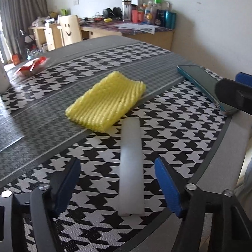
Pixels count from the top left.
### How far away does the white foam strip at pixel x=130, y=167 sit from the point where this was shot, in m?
0.120

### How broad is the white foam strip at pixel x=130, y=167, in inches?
0.8

